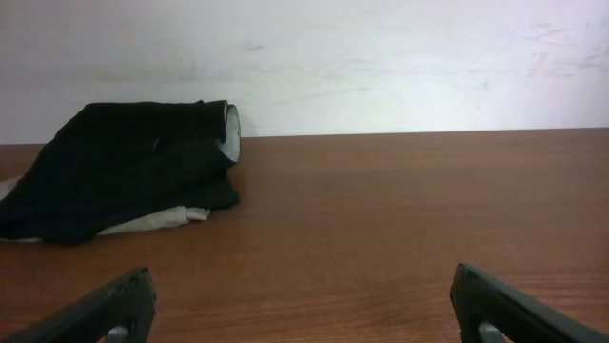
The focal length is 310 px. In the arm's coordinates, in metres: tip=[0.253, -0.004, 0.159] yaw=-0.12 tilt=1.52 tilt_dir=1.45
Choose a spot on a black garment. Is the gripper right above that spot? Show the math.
Black garment: pixel (133, 167)
Spot straight below the gripper: below the image
Offset right in the image ≈ -0.206 m
Offset up in the image ≈ 0.260 m
Image right, in the arm's axes = (cos(yaw), sin(yaw)) = (cos(-0.12), sin(-0.12)) = (0.993, -0.120)
Image up, in the arm's axes = (-sin(yaw), cos(yaw)) = (0.120, 0.993)
Move = offset right * image right + offset up * image up = -0.206 * (0.993, -0.120) + 0.260 * (0.120, 0.993) = (-0.173, 0.283) m
Goal = tip + move = (0.253, -0.004) + (-0.173, 0.283) = (0.080, 0.279) m
Length of the move = sqrt((-0.173)^2 + 0.283^2) = 0.332 m
Lined up (within 0.02 m)? 0.332 >= 0.02, so no
